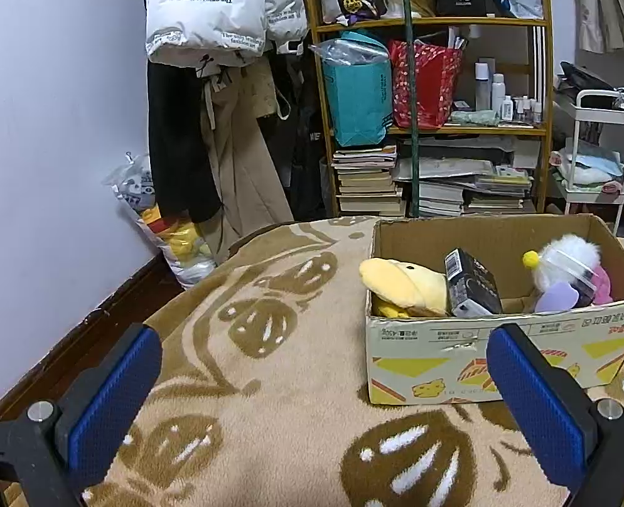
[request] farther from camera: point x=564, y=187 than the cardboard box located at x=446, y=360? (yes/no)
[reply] Yes
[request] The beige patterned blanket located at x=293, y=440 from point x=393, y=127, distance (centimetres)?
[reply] Close to 96.6 cm.
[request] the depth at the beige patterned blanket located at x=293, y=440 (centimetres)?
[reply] Close to 31.0 cm.
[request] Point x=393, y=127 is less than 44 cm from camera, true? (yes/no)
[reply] No
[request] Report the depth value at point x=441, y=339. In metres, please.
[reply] Estimated at 0.263 m.
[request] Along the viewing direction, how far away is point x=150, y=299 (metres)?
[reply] Looks like 1.286 m.
